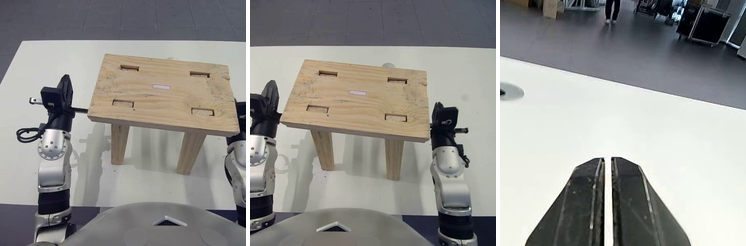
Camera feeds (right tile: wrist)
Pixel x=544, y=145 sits 0.261 meters from the camera.
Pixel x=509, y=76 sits 0.380 meters from the camera.
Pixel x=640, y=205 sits 0.065 meters from the camera.
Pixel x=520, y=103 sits 0.321 meters from the camera.
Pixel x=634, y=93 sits 0.456 meters from the camera.
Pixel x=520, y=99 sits 0.331 meters from the camera.
